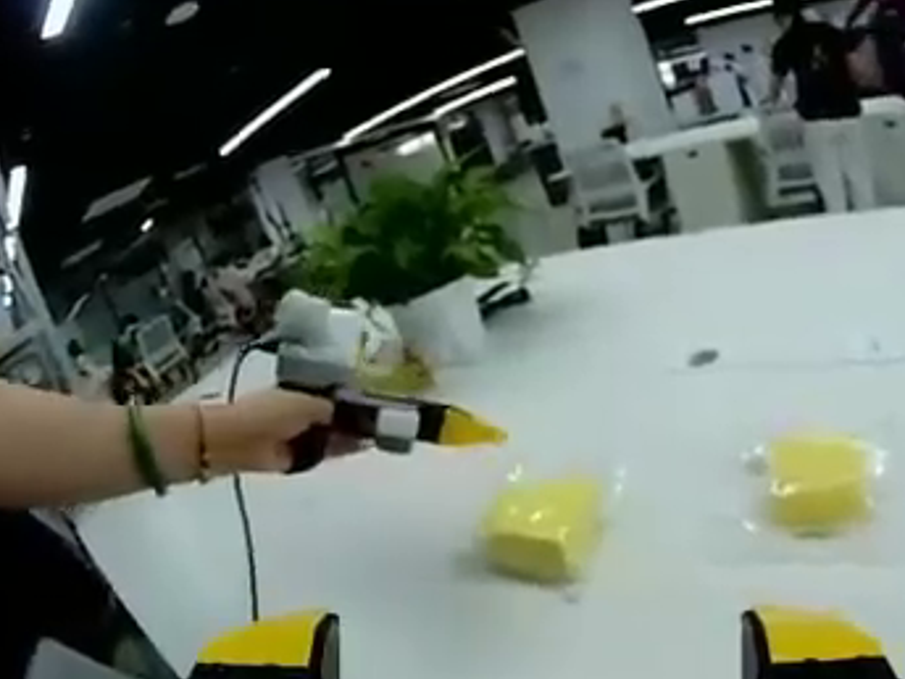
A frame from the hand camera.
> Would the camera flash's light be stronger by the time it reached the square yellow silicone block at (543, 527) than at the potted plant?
yes
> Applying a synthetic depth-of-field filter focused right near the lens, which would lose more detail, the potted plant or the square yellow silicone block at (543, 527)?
the potted plant
